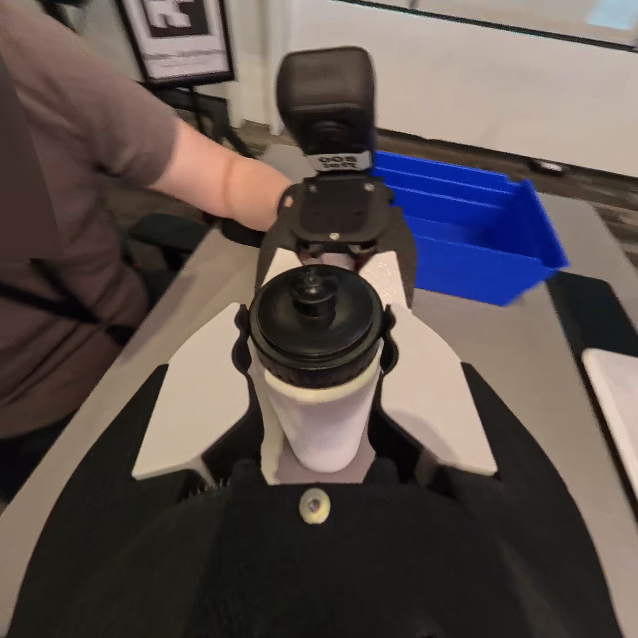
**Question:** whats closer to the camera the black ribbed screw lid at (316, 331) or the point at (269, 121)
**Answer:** The black ribbed screw lid at (316, 331).

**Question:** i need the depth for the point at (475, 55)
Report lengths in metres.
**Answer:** Roughly 1.994 m.

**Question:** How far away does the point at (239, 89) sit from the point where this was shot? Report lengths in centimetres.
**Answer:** Roughly 225.4 cm.

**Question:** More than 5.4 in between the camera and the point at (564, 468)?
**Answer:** Yes.

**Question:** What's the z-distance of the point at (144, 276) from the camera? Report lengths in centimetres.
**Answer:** Roughly 58.2 cm.

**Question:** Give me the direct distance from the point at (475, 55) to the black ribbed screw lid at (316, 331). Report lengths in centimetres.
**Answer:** Roughly 296.0 cm.

